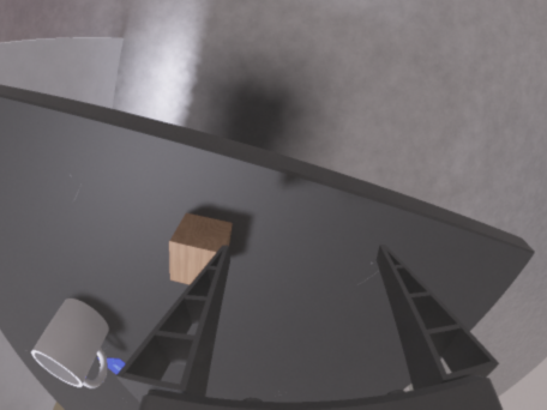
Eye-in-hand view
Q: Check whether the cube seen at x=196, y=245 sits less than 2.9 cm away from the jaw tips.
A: no
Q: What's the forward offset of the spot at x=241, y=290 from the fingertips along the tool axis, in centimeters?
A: around 5.6 cm
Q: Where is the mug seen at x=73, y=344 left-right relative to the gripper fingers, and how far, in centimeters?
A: left 22.5 cm
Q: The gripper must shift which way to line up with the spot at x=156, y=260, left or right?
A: left
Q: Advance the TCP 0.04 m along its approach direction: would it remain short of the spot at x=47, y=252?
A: yes
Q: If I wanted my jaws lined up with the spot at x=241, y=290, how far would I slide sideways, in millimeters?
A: left 45 mm
